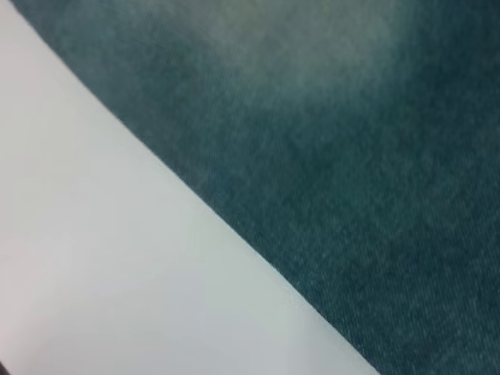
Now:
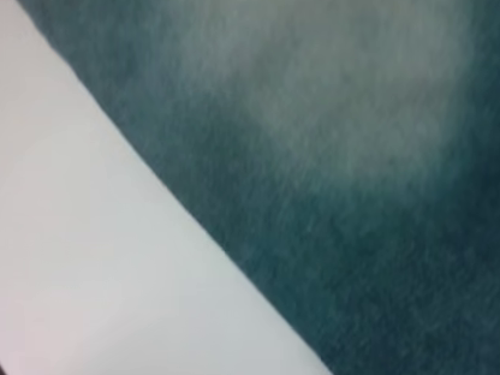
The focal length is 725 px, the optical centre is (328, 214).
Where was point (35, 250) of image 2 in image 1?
out of view
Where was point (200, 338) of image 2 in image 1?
[160, 266]
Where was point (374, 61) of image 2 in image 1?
out of view
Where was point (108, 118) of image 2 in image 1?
[50, 48]
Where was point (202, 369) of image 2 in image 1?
[165, 297]
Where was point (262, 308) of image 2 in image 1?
[221, 230]
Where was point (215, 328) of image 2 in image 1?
[175, 255]
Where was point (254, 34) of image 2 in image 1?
out of view
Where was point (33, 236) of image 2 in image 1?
out of view
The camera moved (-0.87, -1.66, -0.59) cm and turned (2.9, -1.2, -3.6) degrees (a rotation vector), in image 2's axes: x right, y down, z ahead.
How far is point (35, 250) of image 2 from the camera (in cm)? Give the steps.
Match in image 1: out of view, so can't triangulate
Depth by eye ≈ 29.1 cm
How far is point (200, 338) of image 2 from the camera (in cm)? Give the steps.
Match in image 1: (160, 266)
Lens distortion: small
Corrected for the turn = (160, 266) rotated by (-2.9, 1.2, 3.6) degrees = (171, 292)
Disparity in y = 292 − 338 = -46 px
Pixels from centre = 292 − 214 = 78 px
Depth = (focal length × move down − pixels from centre × move ahead) / disparity = (725 × (-1.66) − 78 × (-0.59)) / (-46) = (-1203.5 − (-46.02)) / (-46) = -1157.48 / (-46) = 25.2 cm
